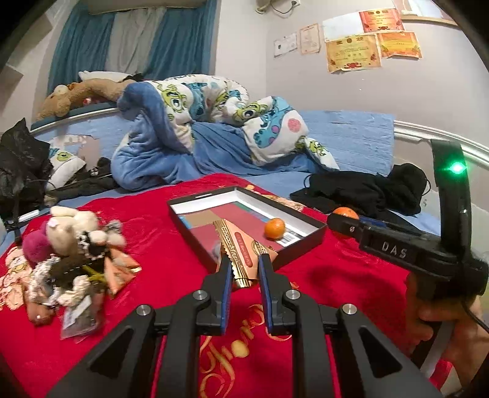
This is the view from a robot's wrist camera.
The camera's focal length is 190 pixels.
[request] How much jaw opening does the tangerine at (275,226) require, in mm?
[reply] The real-world width of the tangerine at (275,226) is close to 38mm.
